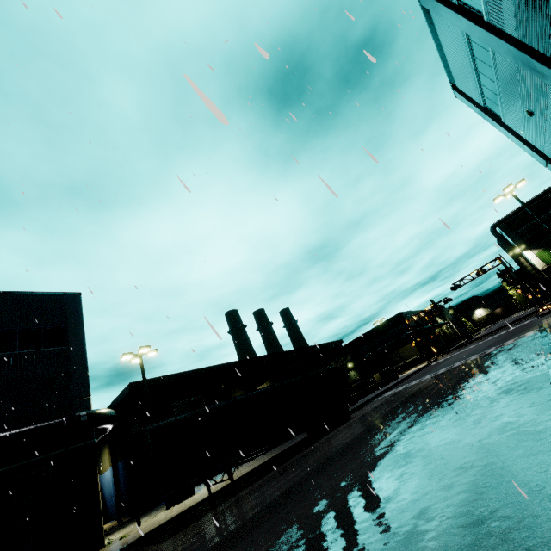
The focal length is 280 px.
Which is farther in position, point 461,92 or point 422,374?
point 422,374

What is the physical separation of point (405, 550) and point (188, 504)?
15.3 metres

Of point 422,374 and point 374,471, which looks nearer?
point 374,471

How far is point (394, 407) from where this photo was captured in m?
16.1

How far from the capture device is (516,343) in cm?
1911

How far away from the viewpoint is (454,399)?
1087 centimetres

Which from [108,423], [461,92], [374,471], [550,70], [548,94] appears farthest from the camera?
[461,92]

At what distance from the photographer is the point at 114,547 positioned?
39.3 ft

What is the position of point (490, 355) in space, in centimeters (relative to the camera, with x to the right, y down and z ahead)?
(1502, 557, 1927)

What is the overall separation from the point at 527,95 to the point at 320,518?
17.3m

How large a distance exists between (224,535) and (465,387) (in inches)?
429

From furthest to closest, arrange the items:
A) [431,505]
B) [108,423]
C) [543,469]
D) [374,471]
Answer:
[108,423], [374,471], [431,505], [543,469]

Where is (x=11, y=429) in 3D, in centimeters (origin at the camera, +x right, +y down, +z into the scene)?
(-1351, 787, 1411)

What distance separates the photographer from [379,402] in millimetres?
23109

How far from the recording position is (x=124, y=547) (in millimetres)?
11047

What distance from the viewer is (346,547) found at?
13.7 feet

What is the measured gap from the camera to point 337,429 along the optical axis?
1861 centimetres

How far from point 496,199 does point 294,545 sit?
28452 millimetres

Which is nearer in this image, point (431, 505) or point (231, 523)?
point (431, 505)

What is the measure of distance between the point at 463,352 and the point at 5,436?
42.4m

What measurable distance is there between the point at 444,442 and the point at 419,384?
17.9 metres

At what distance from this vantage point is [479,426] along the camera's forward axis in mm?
6574

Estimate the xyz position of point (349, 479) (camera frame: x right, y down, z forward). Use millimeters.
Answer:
(1950, 5393, 7297)
